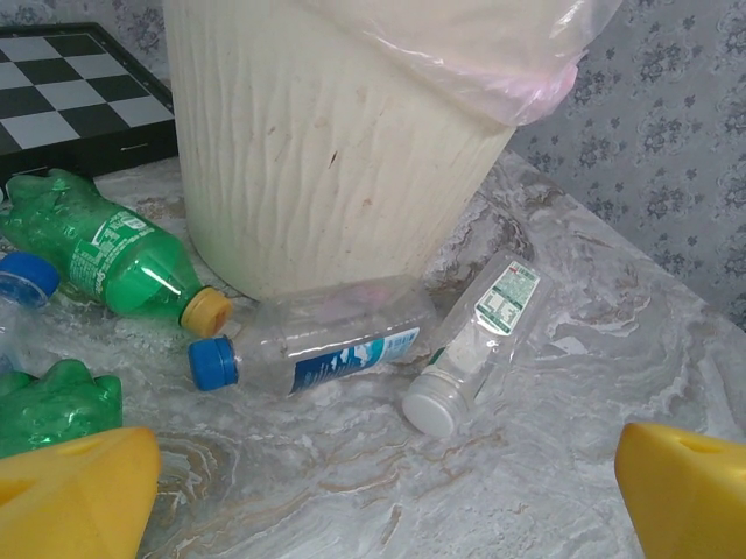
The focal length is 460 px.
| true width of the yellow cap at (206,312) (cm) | 2.6 |
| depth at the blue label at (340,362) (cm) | 29.0 |
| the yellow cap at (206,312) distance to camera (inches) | 11.2 |
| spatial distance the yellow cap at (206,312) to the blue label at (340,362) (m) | 0.089 |
